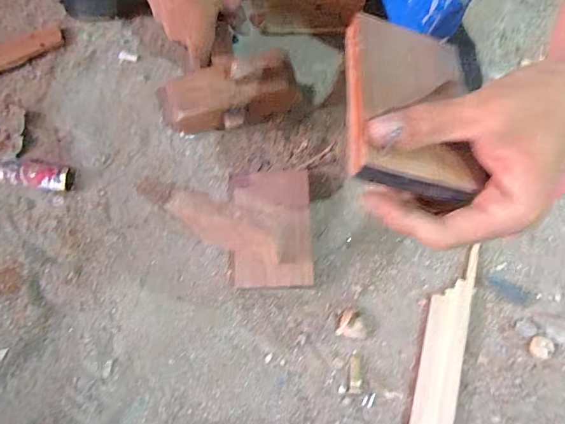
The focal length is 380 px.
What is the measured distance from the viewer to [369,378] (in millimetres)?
354

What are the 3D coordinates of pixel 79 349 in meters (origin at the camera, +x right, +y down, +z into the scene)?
(-0.204, 0.138, 0.384)

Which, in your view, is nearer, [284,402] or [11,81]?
[284,402]

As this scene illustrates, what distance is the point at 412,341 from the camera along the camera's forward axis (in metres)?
0.361

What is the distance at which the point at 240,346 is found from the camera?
1.219 ft

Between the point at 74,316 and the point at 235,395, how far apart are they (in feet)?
0.605

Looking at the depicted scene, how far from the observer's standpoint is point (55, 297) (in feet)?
1.291

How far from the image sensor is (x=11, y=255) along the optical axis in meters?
0.407

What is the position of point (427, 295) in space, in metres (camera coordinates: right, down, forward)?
(0.145, 0.083, 0.372)

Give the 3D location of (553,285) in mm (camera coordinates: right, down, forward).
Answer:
(270, 73, 369)

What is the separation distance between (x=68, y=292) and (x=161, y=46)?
30.2 cm

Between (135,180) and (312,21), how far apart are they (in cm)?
27.3

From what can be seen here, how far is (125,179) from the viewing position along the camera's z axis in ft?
1.369

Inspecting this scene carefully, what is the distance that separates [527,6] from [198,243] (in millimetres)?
496

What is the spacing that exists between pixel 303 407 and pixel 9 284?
327mm

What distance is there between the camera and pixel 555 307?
36.3cm

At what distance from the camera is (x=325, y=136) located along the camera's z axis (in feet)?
1.402

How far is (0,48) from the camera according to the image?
48.8cm

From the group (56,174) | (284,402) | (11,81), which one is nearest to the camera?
(284,402)

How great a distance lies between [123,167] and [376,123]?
319mm

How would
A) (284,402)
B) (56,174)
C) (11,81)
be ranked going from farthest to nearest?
(11,81), (56,174), (284,402)

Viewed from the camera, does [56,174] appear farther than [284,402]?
Yes

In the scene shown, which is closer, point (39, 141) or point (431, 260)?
point (431, 260)
